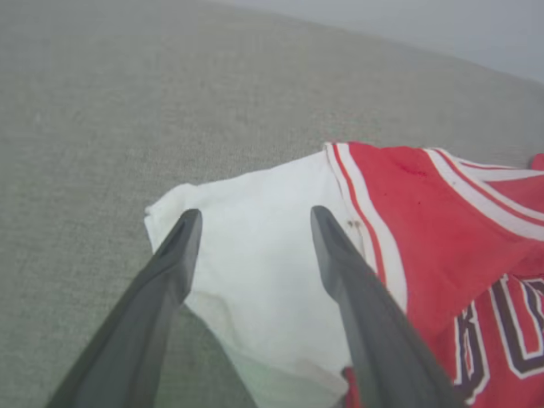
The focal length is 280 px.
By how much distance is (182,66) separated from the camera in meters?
0.23

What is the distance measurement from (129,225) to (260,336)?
90mm

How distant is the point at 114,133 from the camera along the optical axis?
0.583ft

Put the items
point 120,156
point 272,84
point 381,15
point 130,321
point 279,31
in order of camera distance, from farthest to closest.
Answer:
point 381,15 → point 279,31 → point 272,84 → point 120,156 → point 130,321

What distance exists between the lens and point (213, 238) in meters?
0.15

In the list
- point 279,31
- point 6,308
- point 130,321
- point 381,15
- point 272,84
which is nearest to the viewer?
point 130,321

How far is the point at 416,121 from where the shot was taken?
24.2 cm

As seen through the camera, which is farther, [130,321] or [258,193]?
[258,193]

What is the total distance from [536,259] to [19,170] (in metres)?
0.31

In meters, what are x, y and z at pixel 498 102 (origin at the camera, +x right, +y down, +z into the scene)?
(0.246, -0.110, 0.296)

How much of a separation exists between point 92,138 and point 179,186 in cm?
6.7

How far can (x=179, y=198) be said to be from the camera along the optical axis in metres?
0.16

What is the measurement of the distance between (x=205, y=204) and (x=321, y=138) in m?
0.10

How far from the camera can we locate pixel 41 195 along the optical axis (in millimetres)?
150

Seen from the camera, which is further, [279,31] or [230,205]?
[279,31]

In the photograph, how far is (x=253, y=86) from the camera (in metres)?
0.23

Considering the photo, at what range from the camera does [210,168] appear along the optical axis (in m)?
0.18

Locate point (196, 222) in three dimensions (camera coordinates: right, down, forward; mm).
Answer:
(-26, 6, 95)

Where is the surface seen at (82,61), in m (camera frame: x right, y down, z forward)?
(-0.149, -0.112, 0.210)

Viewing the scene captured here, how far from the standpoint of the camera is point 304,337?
0.438 feet

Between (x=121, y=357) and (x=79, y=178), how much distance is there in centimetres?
13.7

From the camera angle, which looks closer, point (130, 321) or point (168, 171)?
point (130, 321)

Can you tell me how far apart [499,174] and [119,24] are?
0.34 metres
